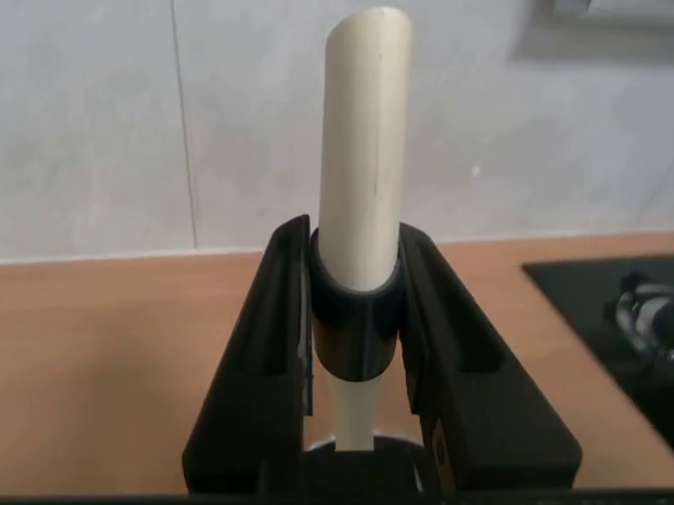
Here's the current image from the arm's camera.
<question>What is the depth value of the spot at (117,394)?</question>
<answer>The spot at (117,394) has a depth from the camera of 0.454 m.</answer>
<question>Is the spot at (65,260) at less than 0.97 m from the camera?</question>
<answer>yes</answer>
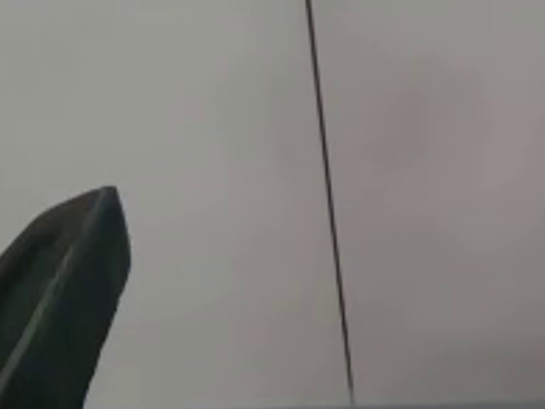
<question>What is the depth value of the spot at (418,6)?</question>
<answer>The spot at (418,6) has a depth from the camera of 0.506 m.</answer>
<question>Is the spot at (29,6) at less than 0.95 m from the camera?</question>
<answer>yes</answer>
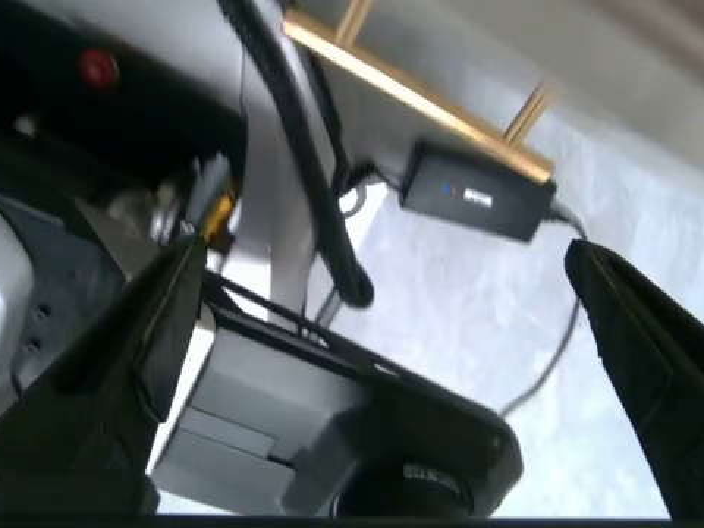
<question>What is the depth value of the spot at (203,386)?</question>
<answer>The spot at (203,386) has a depth from the camera of 0.272 m.</answer>
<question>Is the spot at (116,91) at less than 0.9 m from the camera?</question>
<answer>yes</answer>
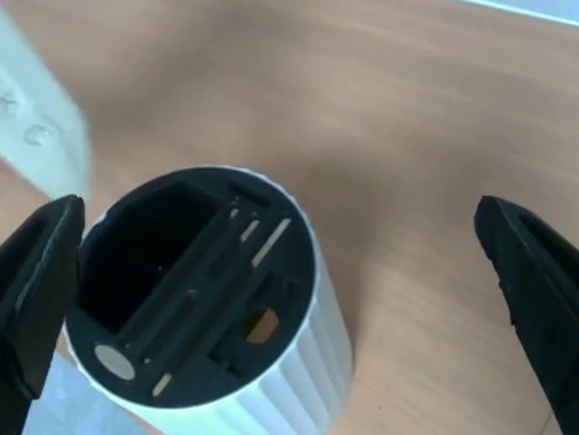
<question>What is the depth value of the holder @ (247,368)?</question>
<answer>The holder @ (247,368) has a depth from the camera of 0.266 m.</answer>
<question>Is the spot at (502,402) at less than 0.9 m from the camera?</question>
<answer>yes</answer>
